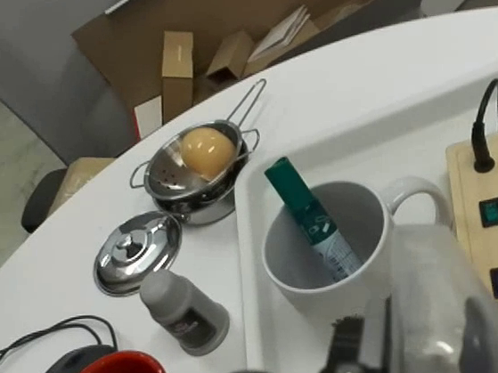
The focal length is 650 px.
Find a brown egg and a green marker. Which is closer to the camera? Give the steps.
Brown egg: pixel (207, 147), depth ≈ 60.2 cm
Green marker: pixel (310, 215), depth ≈ 41.5 cm
Comparison: 41.5 < 60.2
Answer: green marker
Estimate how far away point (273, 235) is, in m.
0.43
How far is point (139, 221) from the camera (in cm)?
64.9
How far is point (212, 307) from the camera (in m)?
0.52
